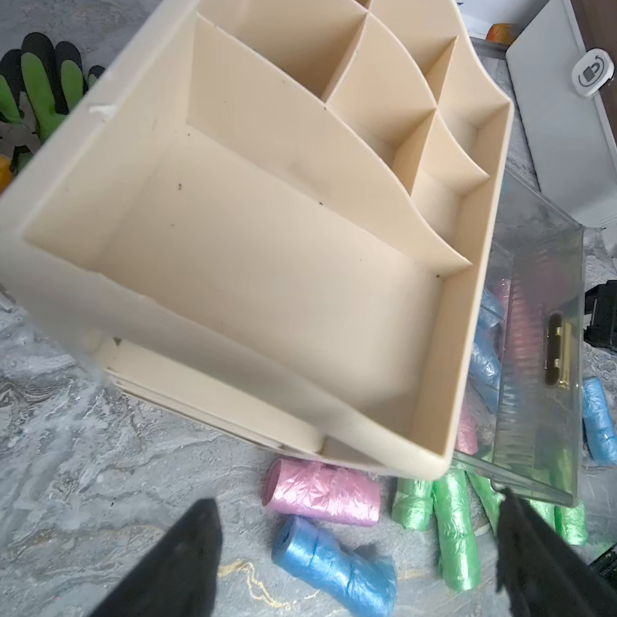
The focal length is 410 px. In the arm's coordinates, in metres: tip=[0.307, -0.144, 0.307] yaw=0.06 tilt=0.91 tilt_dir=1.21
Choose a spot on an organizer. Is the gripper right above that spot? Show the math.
Organizer: at (239, 232)
Where the gripper would land: (200, 468)
Offset right in the picture ≈ -0.024 m, after correcting for the viewing angle (in raw pixels, the point is right of the landing spot)
Offset up in the picture ≈ 0.094 m
Picture right, in the arm's axes = (cos(yaw), sin(yaw)) = (cos(0.06), sin(0.06)) = (0.998, 0.060)
Picture up, in the arm's axes = (-sin(yaw), cos(yaw)) = (-0.060, 0.998)
Move = offset right × picture right + offset up × picture up = -0.024 × (0.998, 0.060) + 0.094 × (-0.060, 0.998) = (-0.030, 0.092) m
Target = tip + move = (0.307, -0.144) + (-0.030, 0.092) = (0.277, -0.052) m
Length of the move = √((-0.030)² + 0.092²) = 0.097 m
Lined up (within 0.02 m)? 0.097 ≥ 0.02, so no
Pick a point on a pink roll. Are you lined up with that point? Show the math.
Pink roll: at (308, 489)
Where the gripper would land: (200, 468)
Offset right in the picture ≈ 0.087 m
Offset up in the picture ≈ -0.017 m
Picture right, in the arm's axes = (cos(yaw), sin(yaw)) = (cos(0.06), sin(0.06)) = (0.998, 0.060)
Picture up, in the arm's axes = (-sin(yaw), cos(yaw)) = (-0.060, 0.998)
Move = offset right × picture right + offset up × picture up = 0.087 × (0.998, 0.060) + (-0.017) × (-0.060, 0.998) = (0.088, -0.012) m
Target = tip + move = (0.307, -0.144) + (0.088, -0.012) = (0.395, -0.156) m
Length of the move = √(0.088² + (-0.012)²) = 0.089 m
Lined up (within 0.02 m)? 0.089 ≥ 0.02, so no
